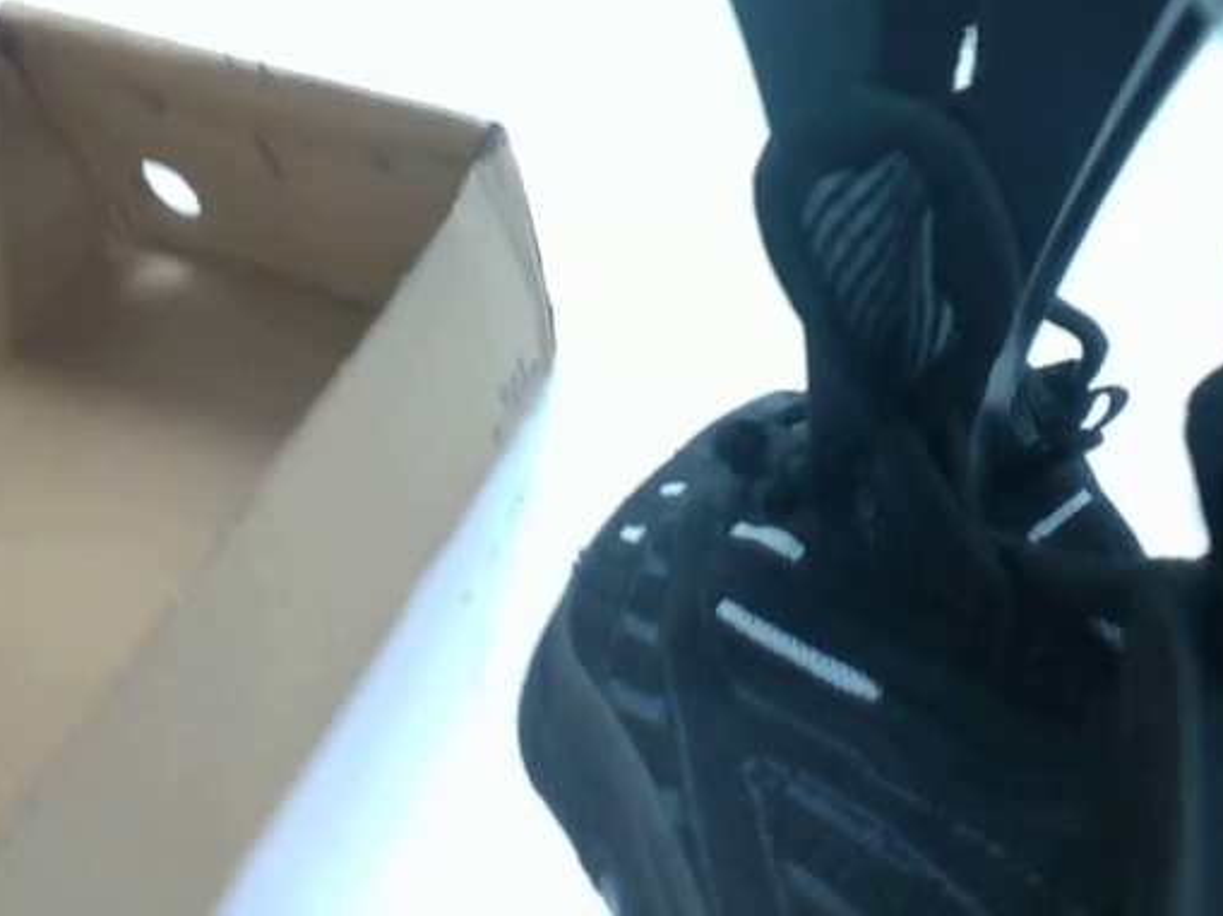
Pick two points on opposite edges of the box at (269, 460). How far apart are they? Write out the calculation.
True size ≈ 24.1 cm
Opposite edges: (269, 70), (269, 818)
Size in pixels = 818 − 70 = 748 px
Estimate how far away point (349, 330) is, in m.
0.569
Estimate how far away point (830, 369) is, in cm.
17.1
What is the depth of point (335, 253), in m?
0.556
